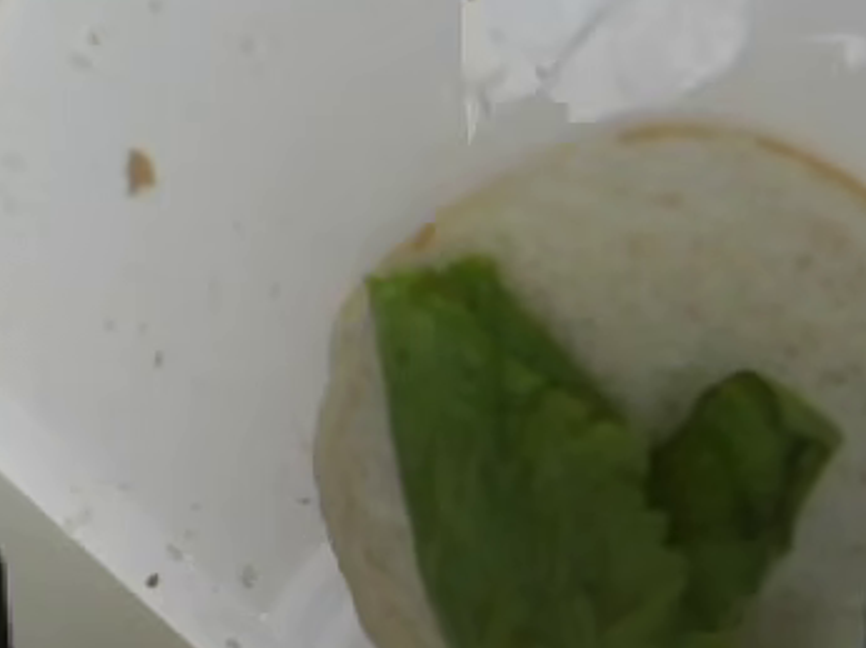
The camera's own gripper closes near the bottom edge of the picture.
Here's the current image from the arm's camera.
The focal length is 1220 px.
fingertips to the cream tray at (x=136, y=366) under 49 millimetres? no
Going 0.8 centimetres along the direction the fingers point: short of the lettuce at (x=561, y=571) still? yes
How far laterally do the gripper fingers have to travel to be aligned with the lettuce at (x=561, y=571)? The left-right offset of the lettuce at (x=561, y=571) with respect to the end effector is 1.4 centimetres right.
